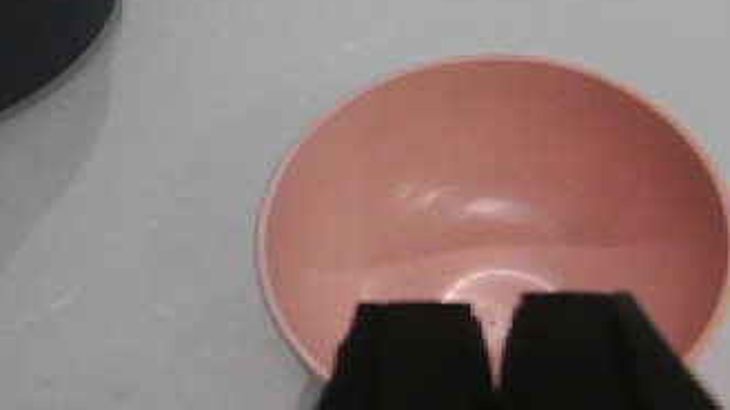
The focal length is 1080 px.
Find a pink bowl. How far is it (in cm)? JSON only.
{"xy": [473, 180], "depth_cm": 39.3}
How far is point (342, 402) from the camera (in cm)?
9.3
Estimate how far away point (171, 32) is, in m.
0.466
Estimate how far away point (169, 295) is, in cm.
37.4
